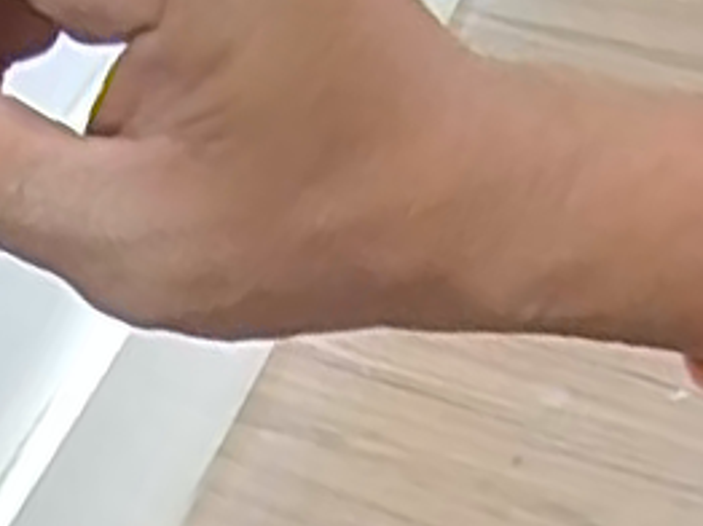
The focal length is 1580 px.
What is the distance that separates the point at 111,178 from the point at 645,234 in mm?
95

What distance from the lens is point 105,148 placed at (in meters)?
0.23

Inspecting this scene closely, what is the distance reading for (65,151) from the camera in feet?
0.73

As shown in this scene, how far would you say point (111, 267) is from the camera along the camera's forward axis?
23.1 cm

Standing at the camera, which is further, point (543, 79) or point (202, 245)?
point (543, 79)

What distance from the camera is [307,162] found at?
0.775ft

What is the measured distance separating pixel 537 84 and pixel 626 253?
3.3cm

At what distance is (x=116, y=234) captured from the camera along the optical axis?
0.23 m

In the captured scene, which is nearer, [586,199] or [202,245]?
[202,245]

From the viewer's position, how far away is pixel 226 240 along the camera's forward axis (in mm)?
236

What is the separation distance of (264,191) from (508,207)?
47 millimetres

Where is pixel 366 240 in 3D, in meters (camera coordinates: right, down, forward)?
(0.002, -0.004, 0.250)

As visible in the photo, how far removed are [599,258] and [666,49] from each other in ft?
2.52

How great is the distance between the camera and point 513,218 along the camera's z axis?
26.4 centimetres

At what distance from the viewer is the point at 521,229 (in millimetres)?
266

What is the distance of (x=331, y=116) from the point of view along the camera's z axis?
0.771 feet

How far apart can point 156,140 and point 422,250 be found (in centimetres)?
5.2

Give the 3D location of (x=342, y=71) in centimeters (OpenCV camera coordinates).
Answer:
(-0.2, -2.8, 23.2)

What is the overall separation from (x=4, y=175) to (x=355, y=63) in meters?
0.05

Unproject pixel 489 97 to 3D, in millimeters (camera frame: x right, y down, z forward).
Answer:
(22, -27, 266)
